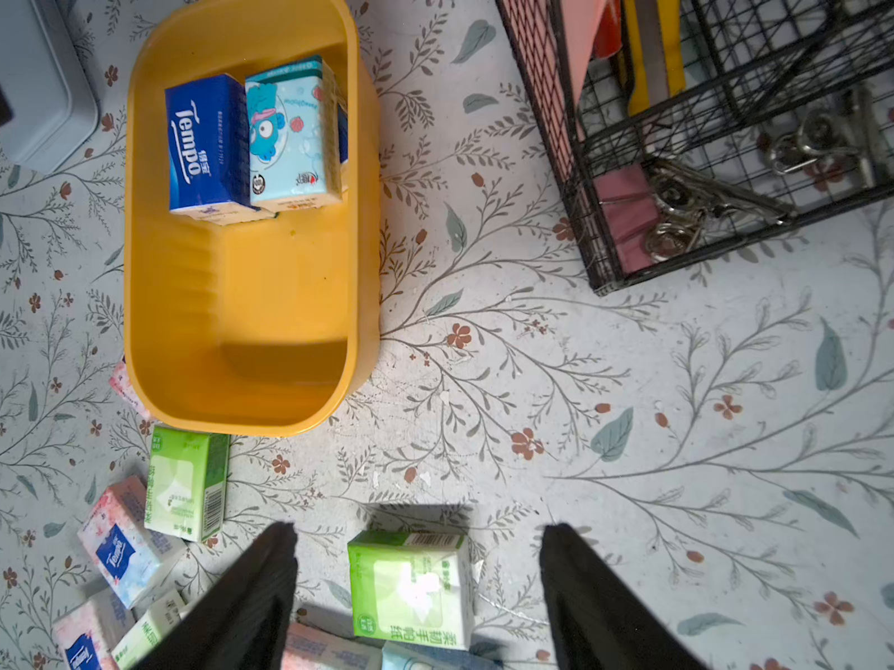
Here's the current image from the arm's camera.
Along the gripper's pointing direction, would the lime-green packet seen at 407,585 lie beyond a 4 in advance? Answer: No.
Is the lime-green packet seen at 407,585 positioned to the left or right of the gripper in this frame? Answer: From what I can see, left.
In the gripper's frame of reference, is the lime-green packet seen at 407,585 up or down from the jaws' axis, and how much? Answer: It's 5.6 in down.
